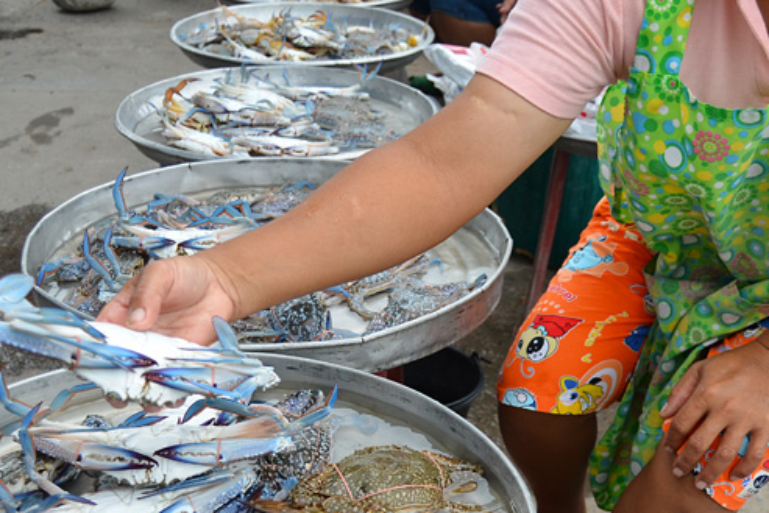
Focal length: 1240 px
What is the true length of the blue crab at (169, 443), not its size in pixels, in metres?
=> 0.262
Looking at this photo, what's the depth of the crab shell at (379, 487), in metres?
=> 1.070
